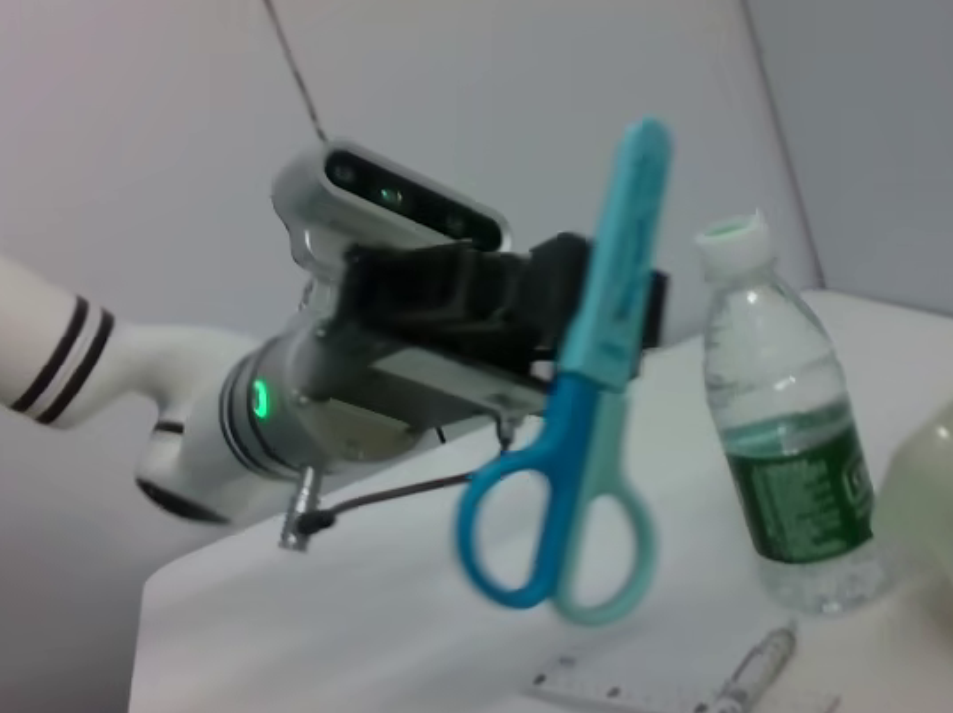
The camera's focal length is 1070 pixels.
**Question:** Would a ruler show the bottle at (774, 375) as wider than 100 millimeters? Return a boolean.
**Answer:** False

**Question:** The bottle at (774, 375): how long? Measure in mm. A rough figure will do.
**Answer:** I'd say 181 millimeters.

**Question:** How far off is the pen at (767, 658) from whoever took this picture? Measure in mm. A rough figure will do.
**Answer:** Roughly 456 millimeters from the viewpoint.

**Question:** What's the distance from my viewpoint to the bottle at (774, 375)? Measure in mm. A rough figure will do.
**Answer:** It's about 458 millimeters away.

